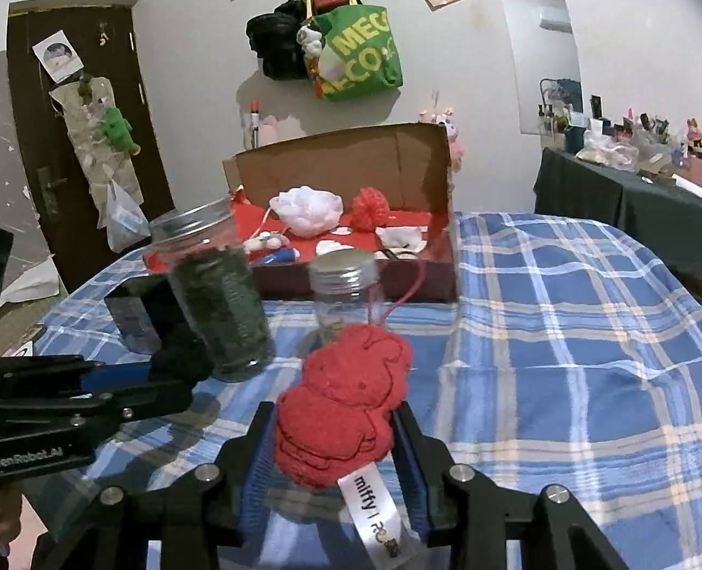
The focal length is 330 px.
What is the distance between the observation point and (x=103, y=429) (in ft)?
0.33

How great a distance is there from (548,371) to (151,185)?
6.106ft

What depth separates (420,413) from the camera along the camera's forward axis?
0.18 meters

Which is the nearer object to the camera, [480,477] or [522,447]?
[480,477]

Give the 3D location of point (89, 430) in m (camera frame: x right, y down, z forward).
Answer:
(-0.102, 0.053, 0.090)

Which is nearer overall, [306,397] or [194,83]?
[306,397]

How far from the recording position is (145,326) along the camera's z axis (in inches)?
10.03

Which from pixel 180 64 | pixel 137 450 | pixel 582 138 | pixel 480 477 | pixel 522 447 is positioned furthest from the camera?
pixel 180 64

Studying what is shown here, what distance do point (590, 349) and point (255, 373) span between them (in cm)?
25.3

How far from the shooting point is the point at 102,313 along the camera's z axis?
38.5 centimetres

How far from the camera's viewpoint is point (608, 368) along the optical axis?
0.17 meters

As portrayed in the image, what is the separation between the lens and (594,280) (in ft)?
0.90

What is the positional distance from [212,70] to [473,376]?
1.69 metres

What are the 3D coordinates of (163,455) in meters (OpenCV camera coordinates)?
(-0.122, 0.108, 0.169)

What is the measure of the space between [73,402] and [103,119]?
1.66 meters

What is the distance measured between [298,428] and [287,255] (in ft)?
0.98

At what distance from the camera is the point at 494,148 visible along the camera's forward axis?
1.19m

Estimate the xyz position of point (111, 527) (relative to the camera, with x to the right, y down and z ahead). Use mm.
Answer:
(-51, 50, 42)

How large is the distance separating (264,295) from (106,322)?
240 millimetres

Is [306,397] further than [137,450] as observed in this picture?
No

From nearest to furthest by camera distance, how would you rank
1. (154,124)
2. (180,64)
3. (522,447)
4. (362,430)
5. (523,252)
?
1. (362,430)
2. (522,447)
3. (523,252)
4. (180,64)
5. (154,124)

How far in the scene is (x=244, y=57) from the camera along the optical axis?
3.937ft

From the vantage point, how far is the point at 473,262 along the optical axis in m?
0.34
